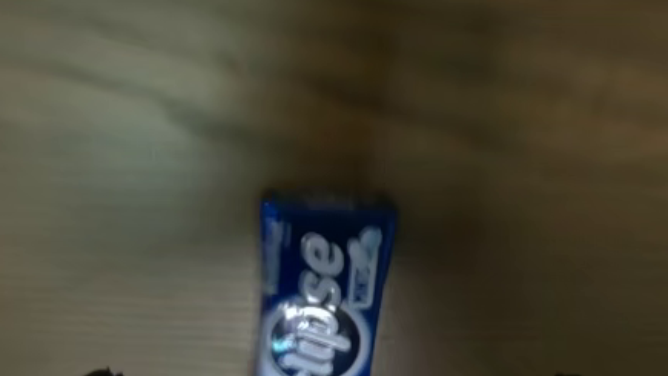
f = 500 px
Tell me the distance from the viewpoint to the blue candy box @ (320,316). I need it in cm. Answer: 13.7 centimeters or so.
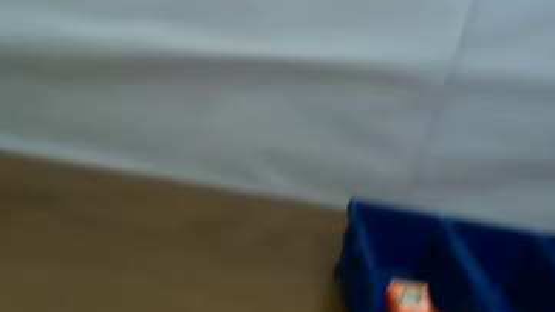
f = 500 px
Tell me the distance from the viewpoint to point (180,33). I need it in cm. Answer: 56.9 centimeters or so.
